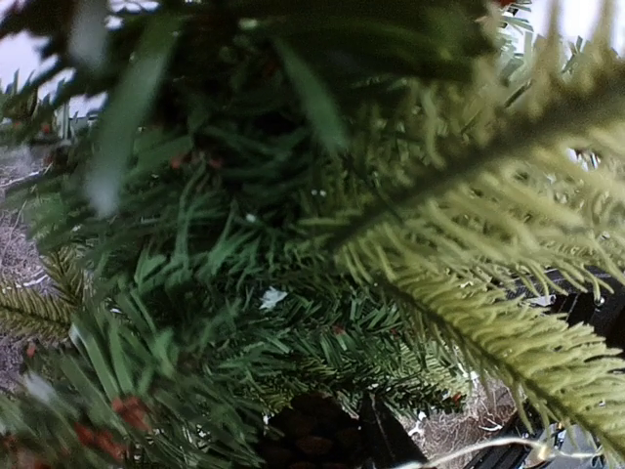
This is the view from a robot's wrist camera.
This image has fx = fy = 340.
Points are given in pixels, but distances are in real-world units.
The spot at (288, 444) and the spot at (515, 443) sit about 58.3 centimetres from each other.
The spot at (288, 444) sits 7.9 centimetres from the camera.
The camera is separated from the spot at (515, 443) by 41.9 centimetres.
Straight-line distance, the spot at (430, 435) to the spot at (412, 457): 41.7 centimetres.
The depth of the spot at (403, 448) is 6.4 centimetres.
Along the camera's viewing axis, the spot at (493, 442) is 40.8 centimetres out.
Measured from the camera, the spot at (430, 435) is 38.2 centimetres away.
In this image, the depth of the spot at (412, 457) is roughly 6.2 centimetres.
